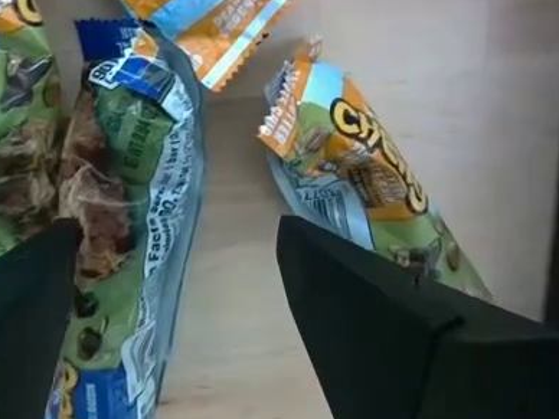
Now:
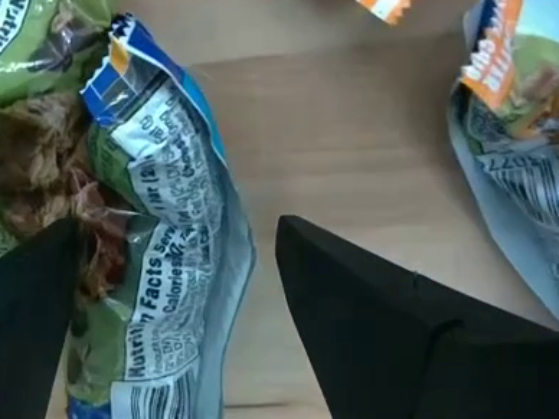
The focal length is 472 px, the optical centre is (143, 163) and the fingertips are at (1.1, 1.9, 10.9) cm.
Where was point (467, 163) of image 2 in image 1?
[289, 195]
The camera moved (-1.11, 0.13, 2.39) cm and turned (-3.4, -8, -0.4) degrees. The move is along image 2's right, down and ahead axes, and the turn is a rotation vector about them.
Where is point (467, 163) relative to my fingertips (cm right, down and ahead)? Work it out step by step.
Match in image 1: (289, 195)
Lens distortion: small
With the camera's turn undone = (289, 195) rotated by (3.4, 8, 0.4) degrees = (364, 169)
Parallax in x = 364 - 467 = -103 px
Pixels from centre = 364 - 143 = 221 px
Depth = (focal length * move right - pixels from centre * move ahead) / parallax = (472 * (-1.11) - 221 * 2.39) / (-103) = (-523.92 - 528.19) / (-103) = -1052.11 / (-103) = 10.2 cm
Right of the camera = (x - centre x) * depth / focal length = (467 - 143) * 10.2 / 472 = 7.0 cm
Down from the camera = (y - centre y) * depth / focal length = (163 - 163) * 10.2 / 472 = 0.0 cm
From the fingertips = (right, down, depth) - fingertips = (7.0, 0.0, 10.2) - (1.1, 1.9, 10.9) = (5.9, -1.9, -0.7) cm
Is that point where the fingertips would close? no
